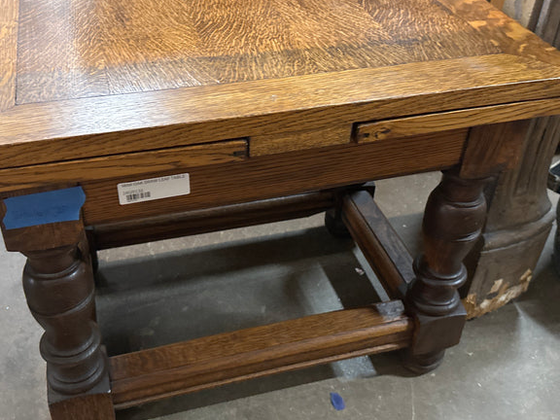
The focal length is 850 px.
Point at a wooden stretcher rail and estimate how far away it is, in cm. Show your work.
Location: (258, 353)
Edge pixels: (112, 382), (409, 321)
Size in the image = √((409 - 112)² + (382 - 321)²) = 303 px
Actual size ≈ 46.8 cm
Distance from the camera = focal length · actual size / size in the image = 850 · 46.8 / 303 = 131.3 cm
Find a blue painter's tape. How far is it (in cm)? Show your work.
Location: (44, 207)
Edge pixels: (4, 216), (85, 199)
Size in the image = √((85 - 4)² + (216 - 199)²) = 83 px
Actual size ≈ 9.7 cm
Distance from the camera = focal length · actual size / size in the image = 850 · 9.7 / 83 = 99.3 cm
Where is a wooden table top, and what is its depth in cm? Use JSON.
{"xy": [219, 52], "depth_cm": 108.0}
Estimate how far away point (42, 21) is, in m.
1.14
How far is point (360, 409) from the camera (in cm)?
139.5
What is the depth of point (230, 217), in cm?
158.4
